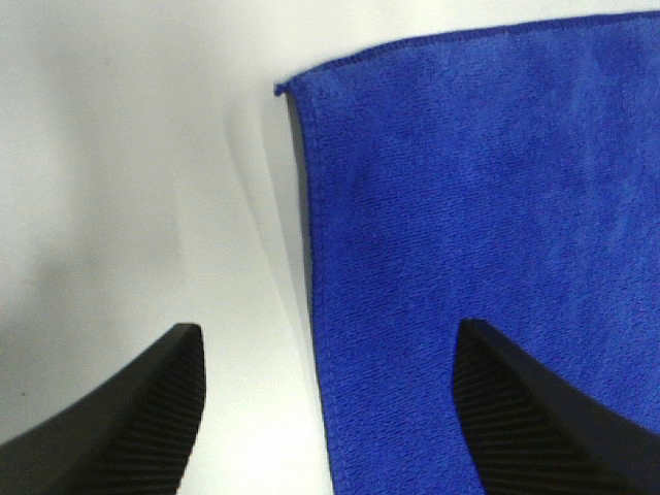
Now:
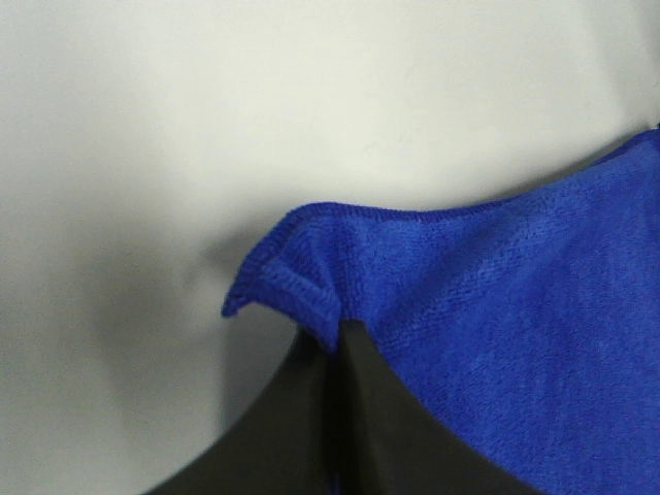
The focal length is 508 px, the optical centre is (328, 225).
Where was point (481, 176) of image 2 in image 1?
out of view
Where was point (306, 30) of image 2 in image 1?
out of view
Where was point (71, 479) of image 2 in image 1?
[254, 140]
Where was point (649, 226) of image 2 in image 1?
out of view
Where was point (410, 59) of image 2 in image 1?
out of view
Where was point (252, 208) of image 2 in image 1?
out of view
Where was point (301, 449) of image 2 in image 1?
on the gripper
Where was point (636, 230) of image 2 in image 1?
out of view
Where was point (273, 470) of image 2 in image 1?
on the gripper
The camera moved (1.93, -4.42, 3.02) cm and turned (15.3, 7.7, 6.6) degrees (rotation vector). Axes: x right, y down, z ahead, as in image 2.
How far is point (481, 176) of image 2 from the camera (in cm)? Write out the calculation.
Same point in image 1: out of view, so can't triangulate
Depth ≈ 22.8 cm
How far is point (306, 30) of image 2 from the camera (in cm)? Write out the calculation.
Same point in image 1: out of view, so can't triangulate
Depth ≈ 19.1 cm
